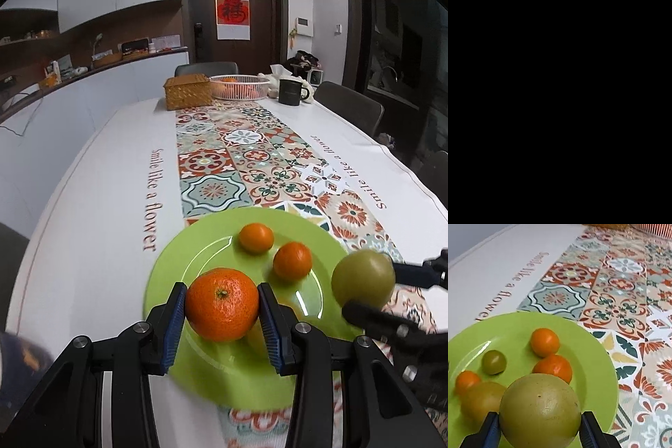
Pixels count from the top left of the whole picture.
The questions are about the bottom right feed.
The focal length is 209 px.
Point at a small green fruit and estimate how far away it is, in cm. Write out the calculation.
Location: (494, 361)
Opposite edges: (481, 362), (507, 362)
Size in pixels = 507 - 481 = 26 px
Real size ≈ 2.9 cm
Depth = focal length * real size / size in pixels = 209 * 2.9 / 26 = 23.3 cm
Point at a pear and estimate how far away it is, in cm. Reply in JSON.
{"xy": [480, 403], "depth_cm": 16.8}
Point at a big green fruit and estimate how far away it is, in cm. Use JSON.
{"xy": [539, 418], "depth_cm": 10.3}
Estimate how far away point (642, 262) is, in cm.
41.6
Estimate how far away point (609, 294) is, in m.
0.333
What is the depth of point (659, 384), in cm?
21.8
